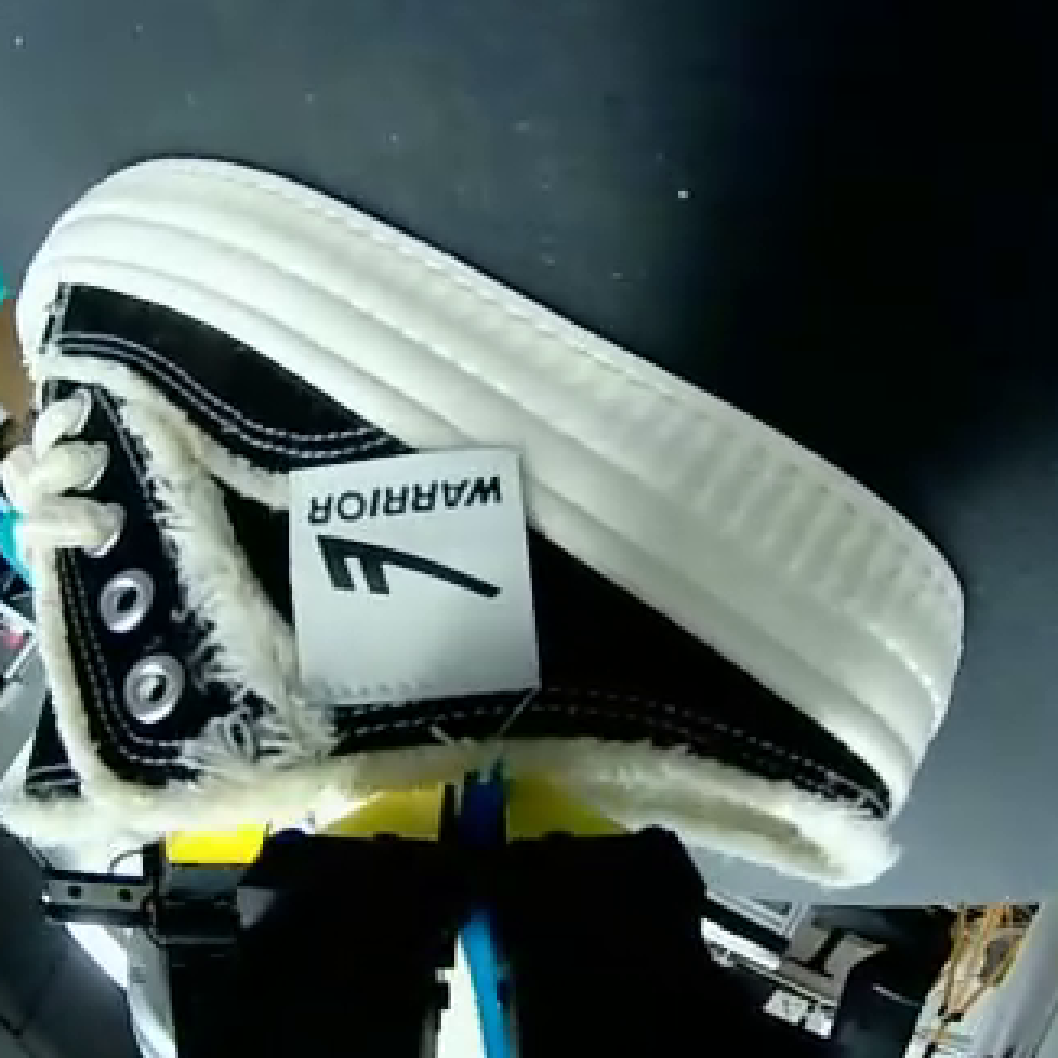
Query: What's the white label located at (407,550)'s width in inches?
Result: 1.4
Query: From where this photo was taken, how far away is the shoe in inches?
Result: 3.6
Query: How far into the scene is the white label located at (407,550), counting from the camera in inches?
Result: 3.9
